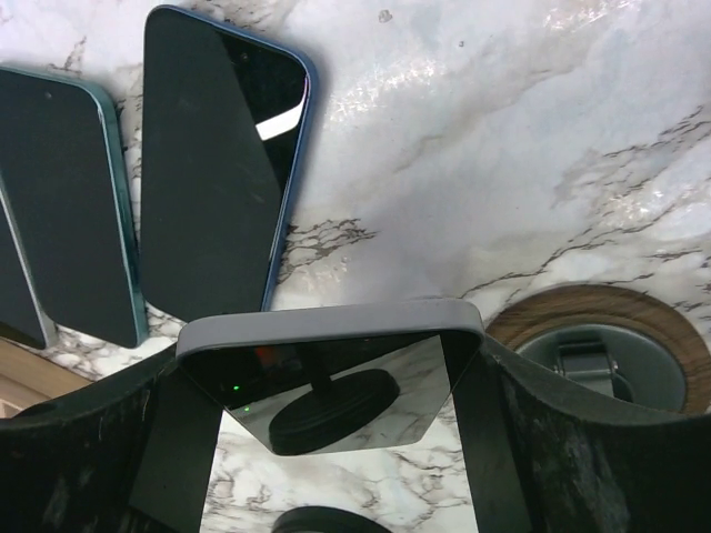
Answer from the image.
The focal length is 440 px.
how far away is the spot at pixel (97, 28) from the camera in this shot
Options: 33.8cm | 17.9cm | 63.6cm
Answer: 17.9cm
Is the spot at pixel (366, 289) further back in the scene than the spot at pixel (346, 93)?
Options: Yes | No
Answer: Yes
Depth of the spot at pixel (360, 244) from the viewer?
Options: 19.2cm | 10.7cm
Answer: 19.2cm
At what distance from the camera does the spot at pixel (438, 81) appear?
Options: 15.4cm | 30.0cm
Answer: 15.4cm
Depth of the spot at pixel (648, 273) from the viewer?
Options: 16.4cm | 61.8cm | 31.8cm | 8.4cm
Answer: 16.4cm
